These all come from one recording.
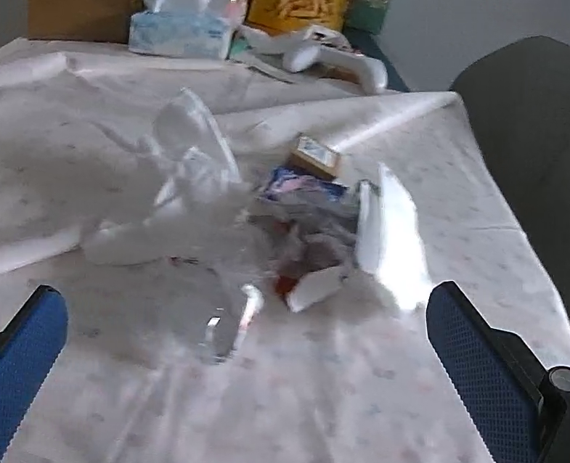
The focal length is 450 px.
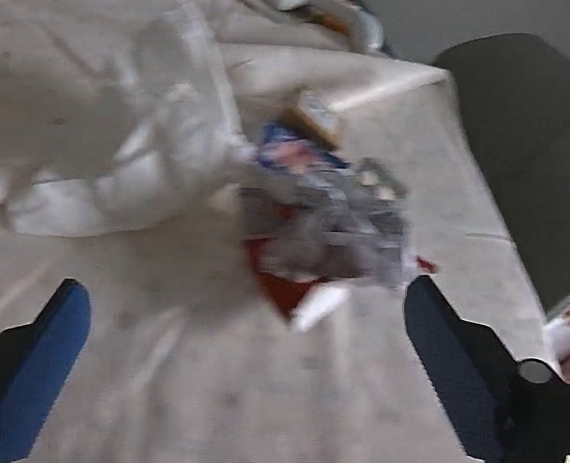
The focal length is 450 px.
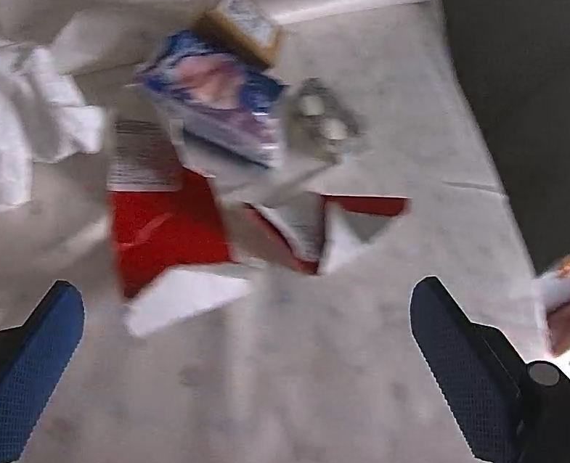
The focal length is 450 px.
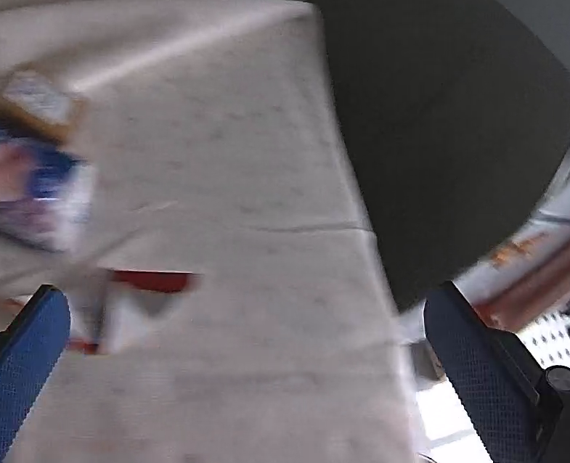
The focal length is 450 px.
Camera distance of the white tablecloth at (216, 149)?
approximately 29.5 cm
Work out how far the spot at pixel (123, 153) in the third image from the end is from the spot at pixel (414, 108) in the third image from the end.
approximately 38.9 cm
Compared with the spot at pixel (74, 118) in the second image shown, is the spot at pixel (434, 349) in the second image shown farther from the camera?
no
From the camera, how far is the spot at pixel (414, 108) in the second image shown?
approximately 48.8 cm
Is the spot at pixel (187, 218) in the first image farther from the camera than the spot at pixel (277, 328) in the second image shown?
yes
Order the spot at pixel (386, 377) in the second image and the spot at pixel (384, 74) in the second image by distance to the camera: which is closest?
the spot at pixel (386, 377) in the second image
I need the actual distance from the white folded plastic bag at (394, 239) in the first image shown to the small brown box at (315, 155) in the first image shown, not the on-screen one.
approximately 14.1 cm
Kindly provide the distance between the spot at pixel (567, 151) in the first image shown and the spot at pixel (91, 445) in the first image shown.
approximately 79.8 cm
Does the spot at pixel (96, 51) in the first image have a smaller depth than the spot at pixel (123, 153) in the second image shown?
no
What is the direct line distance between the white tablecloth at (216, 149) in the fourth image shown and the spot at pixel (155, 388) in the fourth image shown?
approximately 16.7 cm
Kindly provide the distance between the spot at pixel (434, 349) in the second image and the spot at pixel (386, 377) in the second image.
approximately 13.5 cm
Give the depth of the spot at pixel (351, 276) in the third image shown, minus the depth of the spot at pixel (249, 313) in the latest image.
-3.8 cm
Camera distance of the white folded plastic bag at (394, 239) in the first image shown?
approximately 26.2 cm
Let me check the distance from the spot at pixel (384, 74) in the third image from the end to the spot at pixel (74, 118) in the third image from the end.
approximately 32.5 cm
